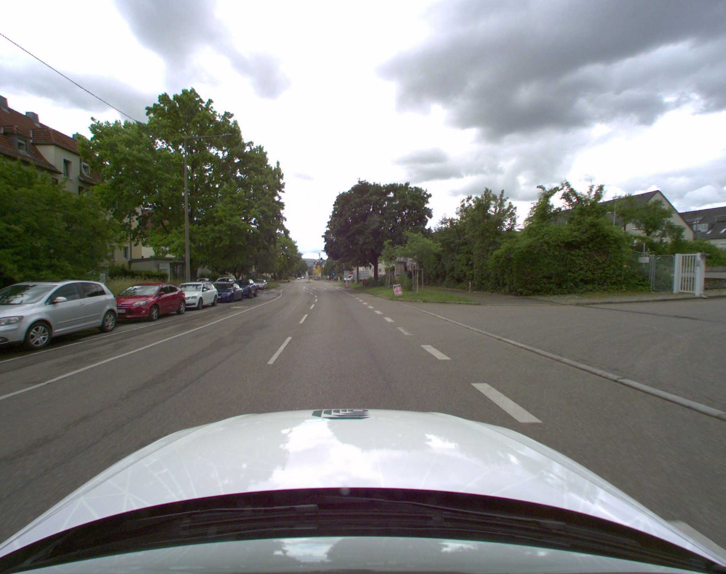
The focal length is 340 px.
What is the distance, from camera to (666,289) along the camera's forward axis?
60.5 feet

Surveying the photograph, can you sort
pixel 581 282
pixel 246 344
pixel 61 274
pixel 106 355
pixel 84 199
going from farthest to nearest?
pixel 581 282 > pixel 84 199 > pixel 61 274 > pixel 246 344 > pixel 106 355

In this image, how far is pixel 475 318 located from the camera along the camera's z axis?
12999mm

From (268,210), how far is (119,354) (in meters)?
28.3

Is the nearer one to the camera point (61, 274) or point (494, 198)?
point (61, 274)

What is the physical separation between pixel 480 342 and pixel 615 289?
611 inches

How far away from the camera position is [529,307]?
1643 centimetres

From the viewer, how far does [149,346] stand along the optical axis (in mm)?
7901

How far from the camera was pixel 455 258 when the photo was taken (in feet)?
100

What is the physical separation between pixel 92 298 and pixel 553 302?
1909 centimetres

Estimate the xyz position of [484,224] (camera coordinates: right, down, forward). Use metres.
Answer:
(8.16, -4.22, 24.14)

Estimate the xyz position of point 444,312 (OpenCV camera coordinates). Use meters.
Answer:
(3.46, 1.06, 15.23)

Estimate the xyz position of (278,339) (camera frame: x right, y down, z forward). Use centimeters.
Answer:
(-228, 137, 908)

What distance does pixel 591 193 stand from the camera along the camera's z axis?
20536 millimetres

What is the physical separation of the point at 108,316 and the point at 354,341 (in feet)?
25.0

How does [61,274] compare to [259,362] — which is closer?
[259,362]

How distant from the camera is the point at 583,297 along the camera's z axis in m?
18.4

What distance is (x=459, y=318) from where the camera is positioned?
1283cm

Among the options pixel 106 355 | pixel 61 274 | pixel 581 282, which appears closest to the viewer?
pixel 106 355

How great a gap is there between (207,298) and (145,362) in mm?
13137

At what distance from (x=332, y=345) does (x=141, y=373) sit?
3976 mm

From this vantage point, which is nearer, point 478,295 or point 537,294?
point 537,294

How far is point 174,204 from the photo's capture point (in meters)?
26.7
